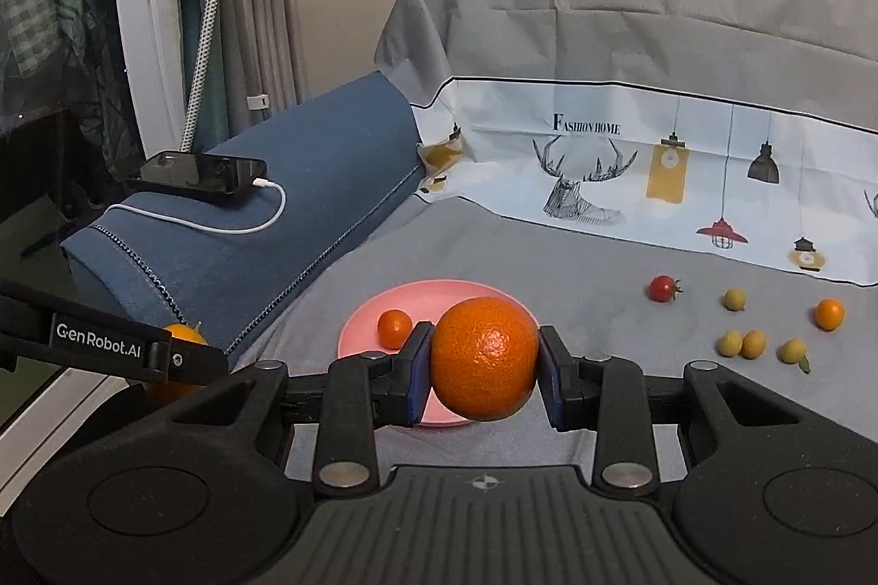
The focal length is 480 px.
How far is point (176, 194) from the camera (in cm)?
42.3
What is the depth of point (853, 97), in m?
0.631
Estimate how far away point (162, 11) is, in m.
0.882
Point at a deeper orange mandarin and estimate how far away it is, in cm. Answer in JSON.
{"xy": [485, 358], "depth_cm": 12.0}
